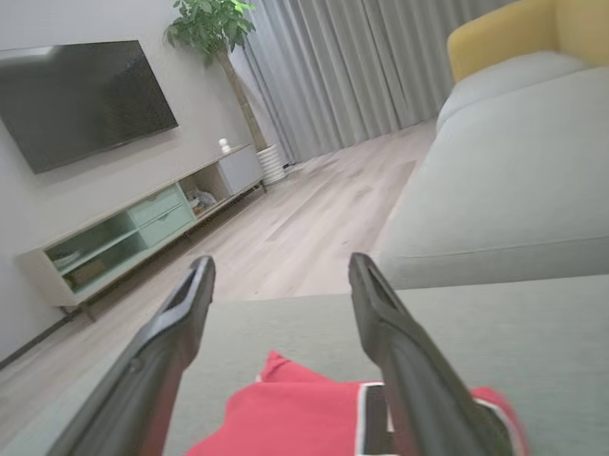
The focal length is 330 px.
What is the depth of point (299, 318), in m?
0.397
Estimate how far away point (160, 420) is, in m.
0.066
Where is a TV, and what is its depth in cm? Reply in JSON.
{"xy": [76, 97], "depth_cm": 216.2}
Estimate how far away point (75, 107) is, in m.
2.145
